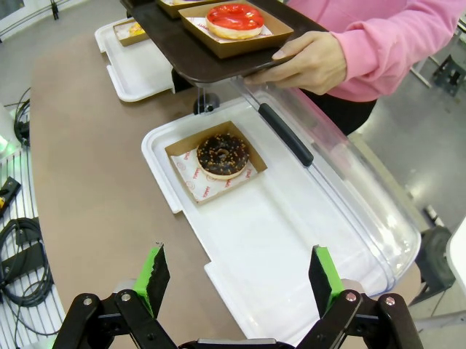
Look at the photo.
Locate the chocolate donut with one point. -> column 222, row 154
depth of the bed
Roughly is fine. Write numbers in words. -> Not visible
